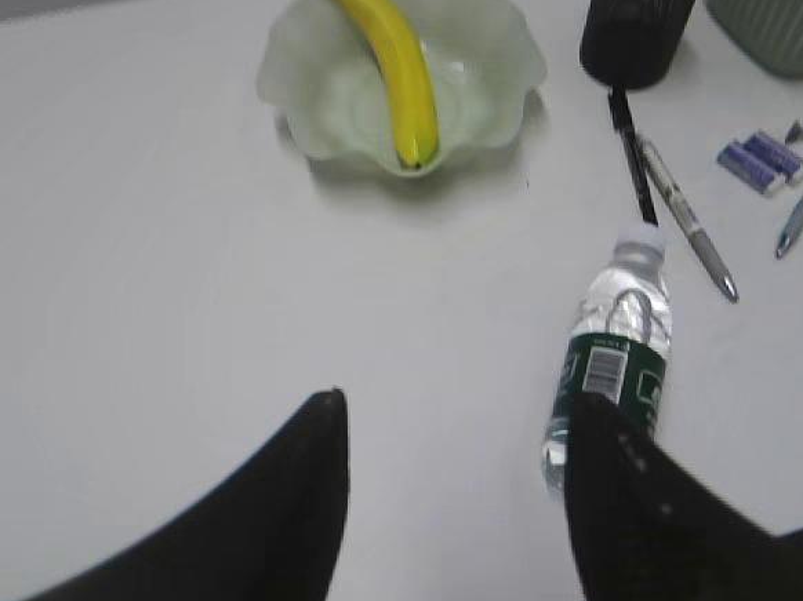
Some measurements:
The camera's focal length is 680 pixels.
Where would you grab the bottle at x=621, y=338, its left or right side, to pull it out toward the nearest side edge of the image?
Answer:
right
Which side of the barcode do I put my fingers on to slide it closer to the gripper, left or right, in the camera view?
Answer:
right
